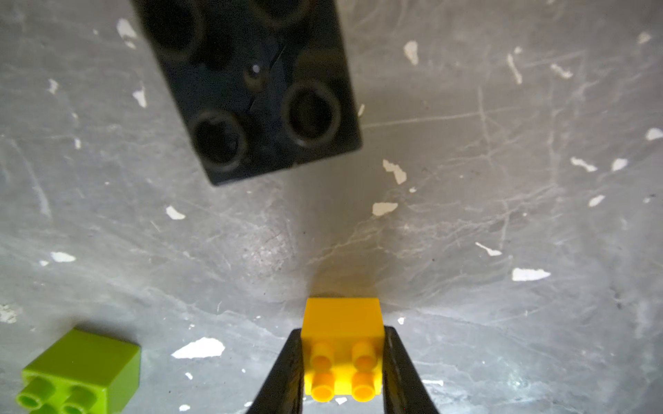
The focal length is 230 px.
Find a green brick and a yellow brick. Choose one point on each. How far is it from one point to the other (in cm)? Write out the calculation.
Green brick: pixel (81, 378), depth ≈ 9.7 cm
Yellow brick: pixel (344, 326), depth ≈ 8.7 cm
Gap across the image ≈ 11.2 cm
Depth gap = 9.7 - 8.7 = 1.0 cm
Straight-line distance = √(gap across the image² + depth gap²) = √(11.2² + 1.0²) = 11.2 cm
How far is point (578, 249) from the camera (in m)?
0.097
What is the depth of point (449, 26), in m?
0.070
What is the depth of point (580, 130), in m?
0.081
